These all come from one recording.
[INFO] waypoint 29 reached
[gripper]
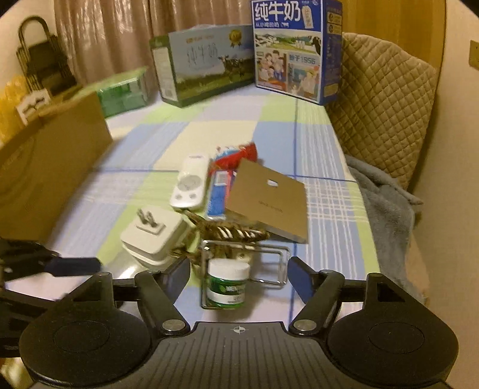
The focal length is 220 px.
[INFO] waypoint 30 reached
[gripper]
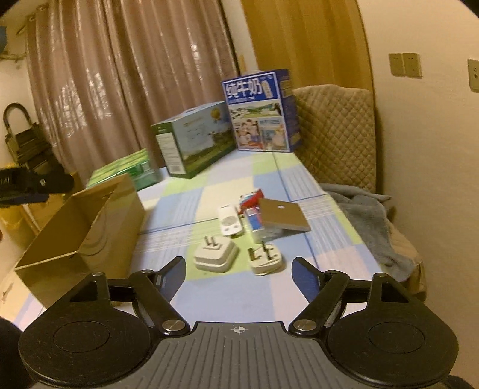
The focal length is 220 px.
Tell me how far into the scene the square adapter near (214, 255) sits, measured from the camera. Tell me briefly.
Approximately 14.1 inches.
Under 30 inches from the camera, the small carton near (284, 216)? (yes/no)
yes
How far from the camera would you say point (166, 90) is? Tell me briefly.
Close to 57.8 inches.
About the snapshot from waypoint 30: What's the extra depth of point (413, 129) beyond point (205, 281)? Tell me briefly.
About 9.8 inches further away.
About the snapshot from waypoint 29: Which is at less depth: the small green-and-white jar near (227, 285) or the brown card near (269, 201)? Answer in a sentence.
The small green-and-white jar is closer.
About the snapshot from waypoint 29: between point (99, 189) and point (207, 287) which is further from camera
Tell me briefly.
Point (99, 189), by depth.
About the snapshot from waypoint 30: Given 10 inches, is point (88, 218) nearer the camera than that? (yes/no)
no
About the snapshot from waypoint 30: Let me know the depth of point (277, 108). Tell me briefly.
Looks like 25.7 inches.
